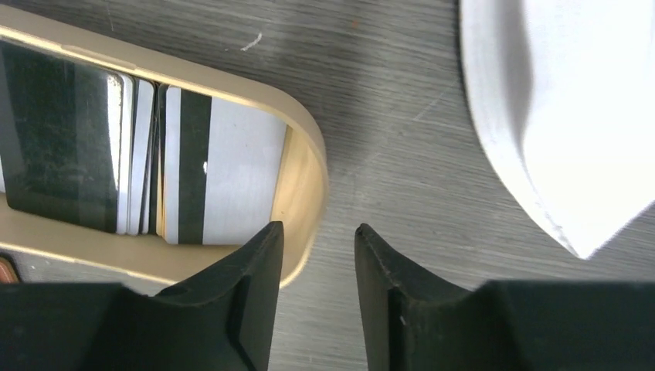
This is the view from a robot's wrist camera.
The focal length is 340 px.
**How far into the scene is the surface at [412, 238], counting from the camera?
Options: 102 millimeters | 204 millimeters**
204 millimeters

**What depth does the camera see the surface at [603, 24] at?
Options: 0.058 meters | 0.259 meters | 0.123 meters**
0.123 meters

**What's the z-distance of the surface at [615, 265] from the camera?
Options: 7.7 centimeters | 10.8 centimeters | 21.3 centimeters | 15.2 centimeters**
21.3 centimeters

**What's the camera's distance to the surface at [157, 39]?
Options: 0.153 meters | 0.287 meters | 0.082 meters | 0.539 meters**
0.153 meters

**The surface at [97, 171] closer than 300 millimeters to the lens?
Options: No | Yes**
Yes

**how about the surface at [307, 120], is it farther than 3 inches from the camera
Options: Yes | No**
Yes

